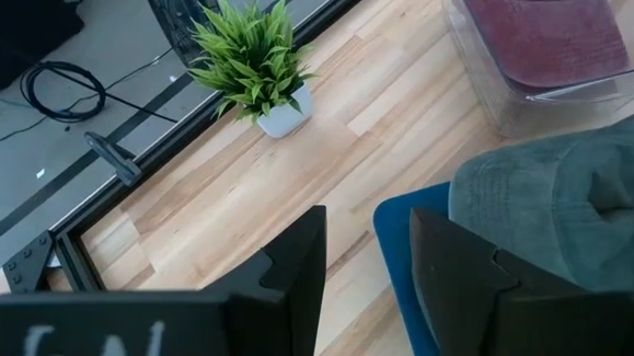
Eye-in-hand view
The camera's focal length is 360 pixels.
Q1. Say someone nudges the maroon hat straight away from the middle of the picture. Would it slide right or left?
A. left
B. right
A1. B

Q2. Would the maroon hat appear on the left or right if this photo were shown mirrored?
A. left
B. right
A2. A

